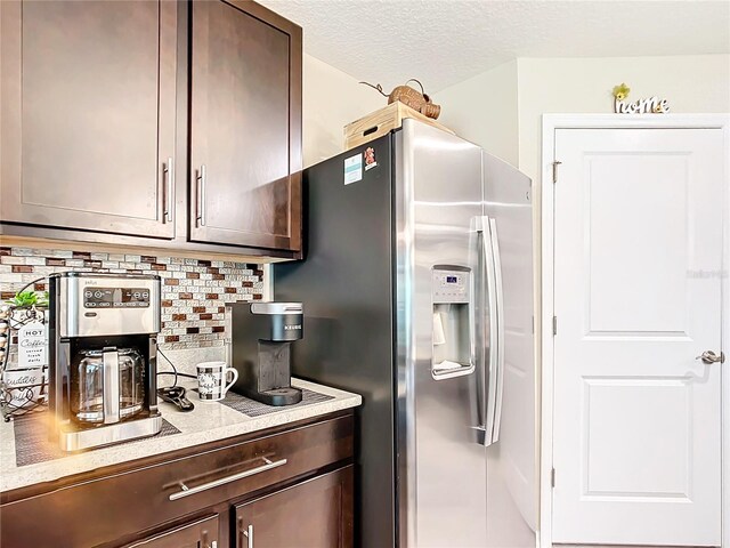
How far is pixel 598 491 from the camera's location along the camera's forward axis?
7.45 ft

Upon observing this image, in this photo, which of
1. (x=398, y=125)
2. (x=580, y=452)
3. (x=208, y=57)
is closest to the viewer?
(x=208, y=57)

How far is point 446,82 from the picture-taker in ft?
8.58

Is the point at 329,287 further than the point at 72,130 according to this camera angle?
Yes

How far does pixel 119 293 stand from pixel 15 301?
0.51m

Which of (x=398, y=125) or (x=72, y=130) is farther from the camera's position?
(x=398, y=125)

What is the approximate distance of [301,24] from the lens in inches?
78.1

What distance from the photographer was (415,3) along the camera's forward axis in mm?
1872

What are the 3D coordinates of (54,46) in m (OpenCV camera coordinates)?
(-0.81, -0.59, 1.15)

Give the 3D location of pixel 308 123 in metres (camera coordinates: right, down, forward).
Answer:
(-0.28, -0.75, 2.22)

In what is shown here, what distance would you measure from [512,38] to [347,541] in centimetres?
228

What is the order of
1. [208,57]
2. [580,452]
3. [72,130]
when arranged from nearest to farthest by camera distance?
[72,130] → [208,57] → [580,452]

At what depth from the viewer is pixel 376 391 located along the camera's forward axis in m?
1.47

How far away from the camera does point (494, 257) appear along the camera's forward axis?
1.64 metres

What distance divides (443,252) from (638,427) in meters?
1.61

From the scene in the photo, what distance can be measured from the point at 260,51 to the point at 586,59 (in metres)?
1.73

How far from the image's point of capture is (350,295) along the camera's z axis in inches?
62.6

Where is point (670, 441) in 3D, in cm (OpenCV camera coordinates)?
(154, 84, 224)

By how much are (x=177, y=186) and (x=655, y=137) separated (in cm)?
229

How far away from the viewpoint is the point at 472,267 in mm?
1600

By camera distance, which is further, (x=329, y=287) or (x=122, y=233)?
(x=329, y=287)

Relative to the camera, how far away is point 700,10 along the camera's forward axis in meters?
1.94

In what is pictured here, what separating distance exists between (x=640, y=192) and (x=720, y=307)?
0.69 metres
